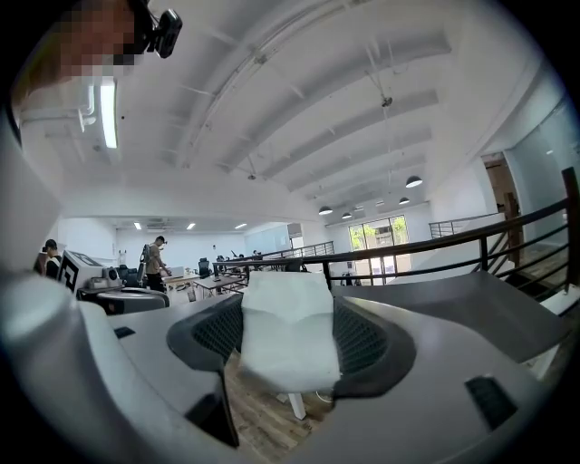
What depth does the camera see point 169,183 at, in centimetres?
Approximately 222.2 cm.
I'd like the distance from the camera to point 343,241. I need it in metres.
Approximately 5.433 m.
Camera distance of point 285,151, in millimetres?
Approximately 2704 mm.
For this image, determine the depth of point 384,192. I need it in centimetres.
Approximately 450.4 cm.
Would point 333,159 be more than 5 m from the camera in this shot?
No.
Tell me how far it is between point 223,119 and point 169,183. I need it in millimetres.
Approximately 1756 mm.
